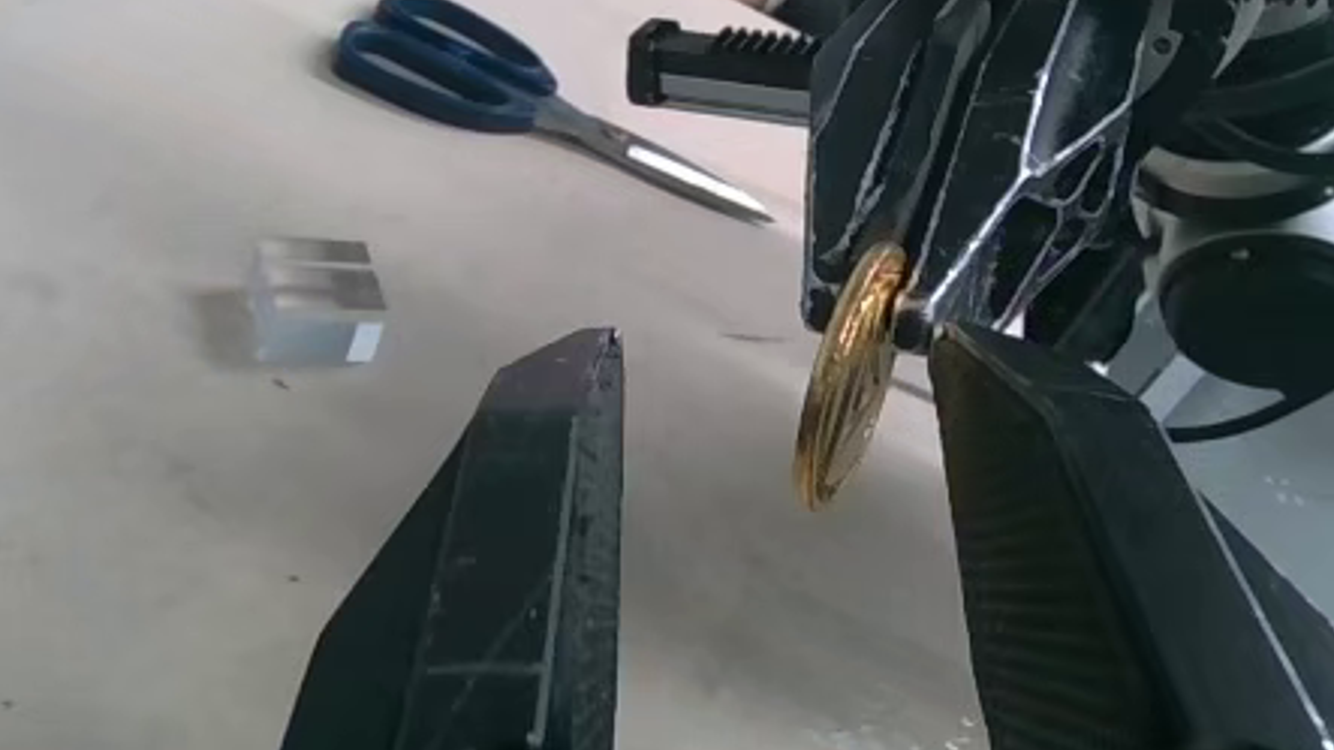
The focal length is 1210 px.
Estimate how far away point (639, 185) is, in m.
0.453
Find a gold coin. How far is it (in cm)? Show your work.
Location: (844, 393)
Edge pixels: (815, 506), (887, 244)
Size in the image = √((887 − 815)² + (506 − 244)²) = 272 px
True size ≈ 2.4 cm
Distance = focal length × true size / size in the image = 1210 × 2.4 / 272 = 10.7 cm
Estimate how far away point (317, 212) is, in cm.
36.3
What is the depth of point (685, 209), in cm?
45.2
